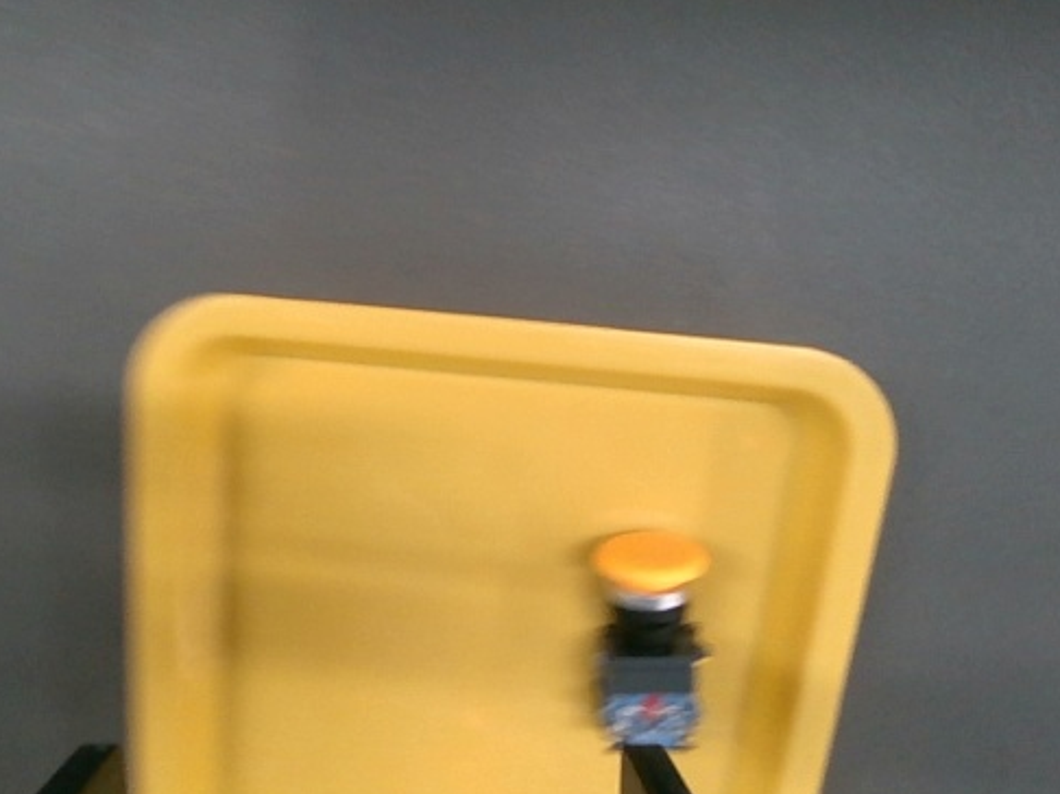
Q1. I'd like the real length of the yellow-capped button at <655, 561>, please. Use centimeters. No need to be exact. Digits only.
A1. 4

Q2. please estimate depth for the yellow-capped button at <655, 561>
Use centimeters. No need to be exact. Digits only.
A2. 31

